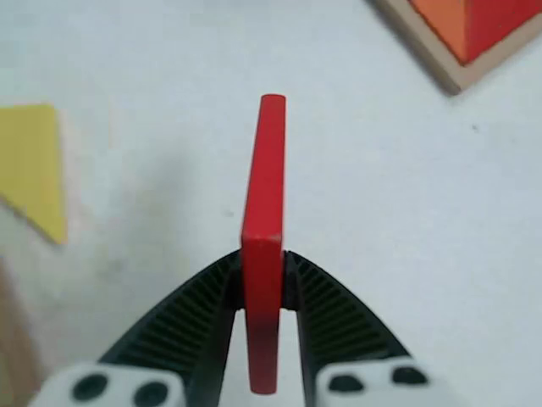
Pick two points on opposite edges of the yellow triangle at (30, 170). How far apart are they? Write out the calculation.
True size ≈ 5.9 cm
Endpoints: (27, 105), (34, 226)
Size in pixels = √((34 - 27)² + (226 - 105)²) = 121 px
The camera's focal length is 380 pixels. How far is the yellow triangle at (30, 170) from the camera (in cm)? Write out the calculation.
Distance from the camera = focal length · true size / size in pixels = 380 · 5.9 / 121 = 18.5 cm
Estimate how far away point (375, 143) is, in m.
0.203
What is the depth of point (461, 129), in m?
0.207
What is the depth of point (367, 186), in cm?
19.9
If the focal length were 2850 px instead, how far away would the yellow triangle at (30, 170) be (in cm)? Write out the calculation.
Distance from the camera = focal length · true size / size in pixels = 2850 · 5.9 / 121 = 139.0 cm
